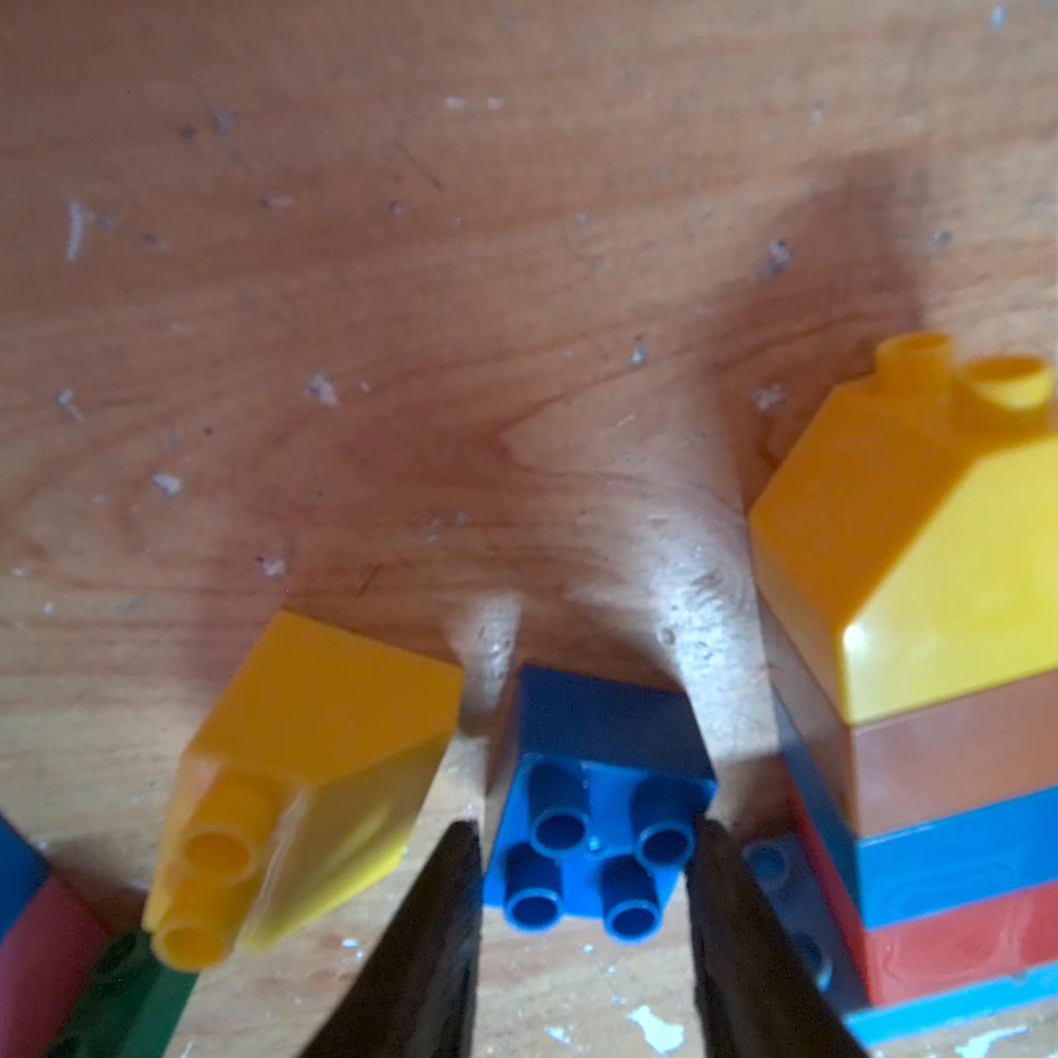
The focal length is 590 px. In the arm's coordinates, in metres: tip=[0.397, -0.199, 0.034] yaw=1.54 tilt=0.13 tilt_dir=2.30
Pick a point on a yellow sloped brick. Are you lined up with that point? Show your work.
Yellow sloped brick: at (318, 733)
Where the gripper would land: (576, 846)
Gap right in the image ≈ -0.034 m
Gap up in the image ≈ 0.028 m
Image right, in the arm's axes = (cos(yaw), sin(yaw)) = (cos(1.54), sin(1.54)) = (0.031, 1.000)
Image up, in the arm's axes = (-sin(yaw), cos(yaw)) = (-1.000, 0.031)
Move = gap right * image right + gap up * image up = -0.034 * (0.031, 1.000) + 0.028 * (-1.000, 0.031) = (-0.029, -0.033) m
Target = tip + move = (0.397, -0.199) + (-0.029, -0.033) = (0.368, -0.232) m
Length of the move = sqrt((-0.029)^2 + (-0.033)^2) = 0.044 m
Lined up (within 0.02 m)? 0.044 >= 0.02, so no
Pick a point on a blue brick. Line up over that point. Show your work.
Blue brick: at (600, 733)
Where the gripper would land: (576, 846)
Gap right in the image ≈ 0.004 m
Gap up in the image ≈ 0.018 m
Image right, in the arm's axes = (cos(yaw), sin(yaw)) = (cos(1.54), sin(1.54)) = (0.031, 1.000)
Image up, in the arm's axes = (-sin(yaw), cos(yaw)) = (-1.000, 0.031)
Move = gap right * image right + gap up * image up = 0.004 * (0.031, 1.000) + 0.018 * (-1.000, 0.031) = (-0.018, 0.005) m
Target = tip + move = (0.397, -0.199) + (-0.018, 0.005) = (0.379, -0.194) m
Length of the move = sqrt((-0.018)^2 + 0.005^2) = 0.019 m
Lined up already (within 0.02 m)? 0.019 < 0.02, so yes
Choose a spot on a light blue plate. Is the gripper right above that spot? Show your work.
Light blue plate: at (1001, 988)
Where the gripper would land: (576, 846)
Gap right in the image ≈ 0.069 m
Gap up in the image ≈ -0.021 m
Image right, in the arm's axes = (cos(yaw), sin(yaw)) = (cos(1.54), sin(1.54)) = (0.031, 1.000)
Image up, in the arm's axes = (-sin(yaw), cos(yaw)) = (-1.000, 0.031)
Move = gap right * image right + gap up * image up = 0.069 * (0.031, 1.000) + (-0.021) * (-1.000, 0.031) = (0.023, 0.068) m
Target = tip + move = (0.397, -0.199) + (0.023, 0.068) = (0.420, -0.131) m
Length of the move = sqrt(0.023^2 + 0.068^2) = 0.072 m
Lined up (within 0.02 m)? 0.072 >= 0.02, so no
